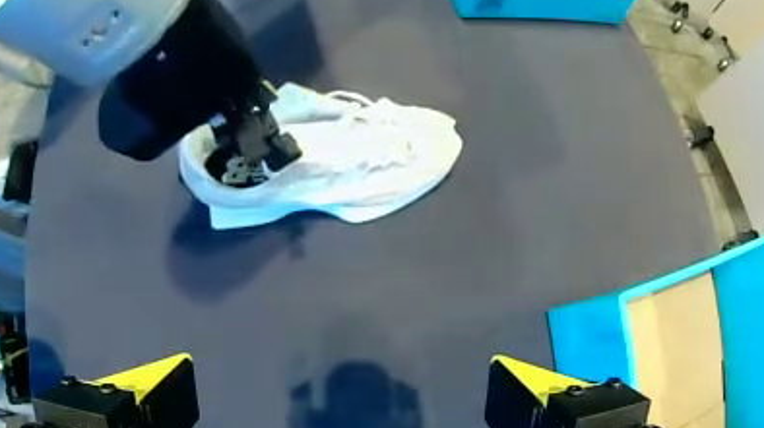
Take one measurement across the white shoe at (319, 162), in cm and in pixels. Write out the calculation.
Real span ≈ 11.4 cm
Opposite edges: (317, 94), (322, 210)
Span in pixels = √((322 - 317)² + (210 - 94)²) = 116 px
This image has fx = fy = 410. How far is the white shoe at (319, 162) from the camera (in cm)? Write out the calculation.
Depth = focal length · real span / span in pixels = 410 · 11.4 / 116 = 40.3 cm
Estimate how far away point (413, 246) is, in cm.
43.0
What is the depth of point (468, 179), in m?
0.45
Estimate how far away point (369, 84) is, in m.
0.49
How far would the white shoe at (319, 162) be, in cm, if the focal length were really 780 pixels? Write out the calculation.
Depth = focal length · real span / span in pixels = 780 · 11.4 / 116 = 76.7 cm
